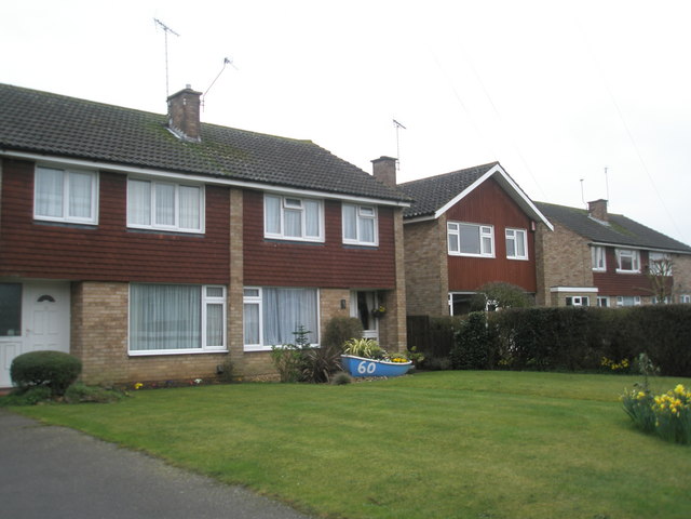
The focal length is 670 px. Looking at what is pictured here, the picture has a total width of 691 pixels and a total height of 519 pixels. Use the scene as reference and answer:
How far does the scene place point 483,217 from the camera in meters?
27.8

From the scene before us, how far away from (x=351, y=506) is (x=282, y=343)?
13.6 m

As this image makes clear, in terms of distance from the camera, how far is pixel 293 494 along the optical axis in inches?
256

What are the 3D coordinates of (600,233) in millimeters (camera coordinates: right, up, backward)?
(14715, 1524, -38844)

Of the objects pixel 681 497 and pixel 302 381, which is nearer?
pixel 681 497

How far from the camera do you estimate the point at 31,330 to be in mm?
15633

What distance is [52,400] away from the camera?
13156 mm

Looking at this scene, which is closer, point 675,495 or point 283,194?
point 675,495

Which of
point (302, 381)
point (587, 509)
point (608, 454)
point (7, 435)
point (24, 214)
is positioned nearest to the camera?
point (587, 509)

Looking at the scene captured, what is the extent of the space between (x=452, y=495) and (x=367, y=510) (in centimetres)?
85

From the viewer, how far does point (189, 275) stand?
17656 mm

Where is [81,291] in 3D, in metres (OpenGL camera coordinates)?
(-6.19, -0.75, -15.81)

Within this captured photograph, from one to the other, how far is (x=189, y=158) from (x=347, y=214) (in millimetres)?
5465

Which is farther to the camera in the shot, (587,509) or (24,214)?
(24,214)

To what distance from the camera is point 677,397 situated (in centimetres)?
852

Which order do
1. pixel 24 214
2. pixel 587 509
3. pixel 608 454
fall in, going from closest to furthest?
1. pixel 587 509
2. pixel 608 454
3. pixel 24 214

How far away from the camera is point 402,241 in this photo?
2267 cm

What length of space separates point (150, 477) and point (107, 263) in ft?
32.3

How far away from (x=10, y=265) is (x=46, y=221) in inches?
51.2

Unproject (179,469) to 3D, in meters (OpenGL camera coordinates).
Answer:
(-1.87, -2.36, -7.59)

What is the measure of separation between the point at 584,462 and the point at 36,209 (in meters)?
13.0

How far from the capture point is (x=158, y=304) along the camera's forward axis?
56.5 feet

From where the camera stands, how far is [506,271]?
28.4 meters
